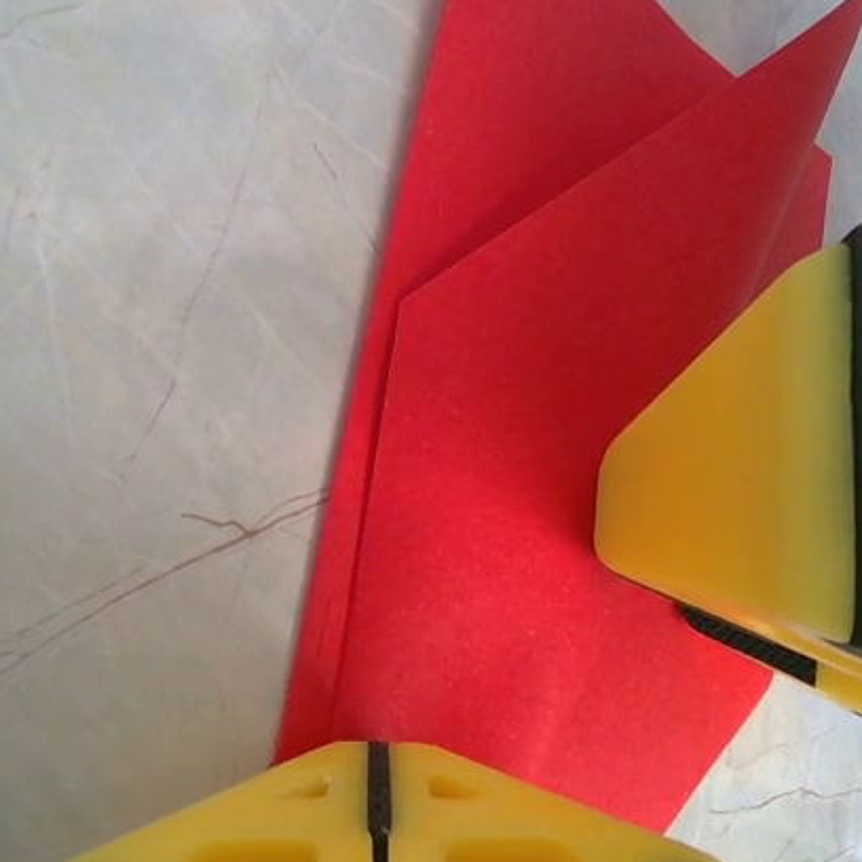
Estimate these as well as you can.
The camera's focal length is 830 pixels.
<question>Advance the TCP 20 millimetres along its approach direction: would it remain short of the red paper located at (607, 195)? Return a boolean.</question>
<answer>True</answer>
<question>In the wrist image, what vertical offset does the red paper have from the end effector's pointing axis?</question>
<answer>57 millimetres up</answer>
<question>I need to line up with the red paper. How far sideways?</question>
<answer>32 millimetres right</answer>
